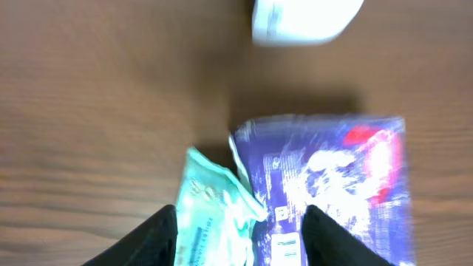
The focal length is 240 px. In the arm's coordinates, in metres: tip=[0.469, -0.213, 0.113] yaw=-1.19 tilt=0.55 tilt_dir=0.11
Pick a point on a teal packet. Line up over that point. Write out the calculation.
Teal packet: at (219, 210)
Spot straight below the gripper: (218, 185)
Error right in the picture ~ 0.000 m
Error up in the picture ~ -0.018 m
Picture right, in the arm's axes = (cos(yaw), sin(yaw)) = (cos(-1.19), sin(-1.19)) = (0.372, -0.928)
Picture up, in the arm's axes = (-sin(yaw), cos(yaw)) = (0.928, 0.372)
Move = error right * picture right + error up * picture up = 0.000 * (0.372, -0.928) + (-0.018) * (0.928, 0.372) = (-0.017, -0.007) m
New position = tip + move = (0.469, -0.213) + (-0.017, -0.007) = (0.452, -0.220) m
Length of the move = sqrt((-0.017)**2 + (-0.007)**2) = 0.018 m
Lined up before moving (within 0.02 m)? 0.018 < 0.02, so yes
